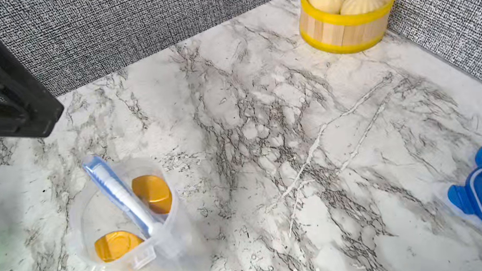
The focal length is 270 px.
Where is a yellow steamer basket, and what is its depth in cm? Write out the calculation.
Position in the image: (338, 34)
Edge pixels: (300, 9), (388, 13)
Apparent size = √((388 - 300)² + (13 - 9)²) = 88 px
Actual size ≈ 15.2 cm
Distance from the camera = focal length · actual size / apparent size = 270 · 15.2 / 88 = 46.6 cm
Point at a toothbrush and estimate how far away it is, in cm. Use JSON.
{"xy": [98, 169], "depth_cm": 20.0}
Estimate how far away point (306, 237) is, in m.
0.316
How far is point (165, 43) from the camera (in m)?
0.646
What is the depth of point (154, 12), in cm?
58.4
